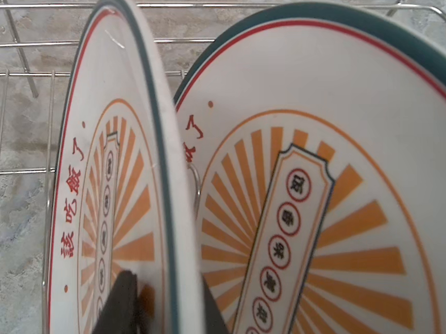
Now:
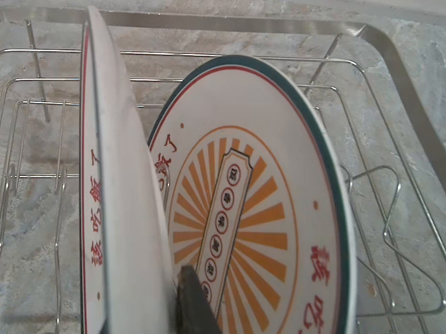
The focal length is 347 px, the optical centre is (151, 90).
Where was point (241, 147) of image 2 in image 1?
[311, 146]
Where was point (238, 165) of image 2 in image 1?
[307, 173]
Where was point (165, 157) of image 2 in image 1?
[187, 144]
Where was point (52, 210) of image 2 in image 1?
[45, 209]
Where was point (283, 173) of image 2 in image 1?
[402, 200]
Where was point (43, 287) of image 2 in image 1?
[37, 308]
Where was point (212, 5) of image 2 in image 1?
out of view
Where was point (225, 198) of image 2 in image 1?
[285, 218]
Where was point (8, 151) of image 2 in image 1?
out of view
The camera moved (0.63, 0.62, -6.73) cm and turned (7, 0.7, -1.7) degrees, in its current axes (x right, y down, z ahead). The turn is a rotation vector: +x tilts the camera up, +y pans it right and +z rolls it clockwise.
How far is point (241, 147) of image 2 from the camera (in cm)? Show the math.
Match in image 1: (311, 146)
Lens distortion: small
Corrected for the turn = (311, 146) rotated by (-7, -0.7, 1.7) degrees = (308, 195)
Parallax in x = 308 - 241 = 67 px
Pixels from centre = 308 - 151 = 157 px
Depth = (focal length · move right - pixels from centre · move ahead) / parallax = (347 · 0.63 - 157 · (-6.73)) / 67 = (218.61 - (-1056.61)) / 67 = 1275.22 / 67 = 19.0 cm
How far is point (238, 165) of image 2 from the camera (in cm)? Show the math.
Match in image 1: (307, 173)
Lens distortion: small, but non-square pixels can throw off triangulation
Estimated depth ≈ 18.9 cm
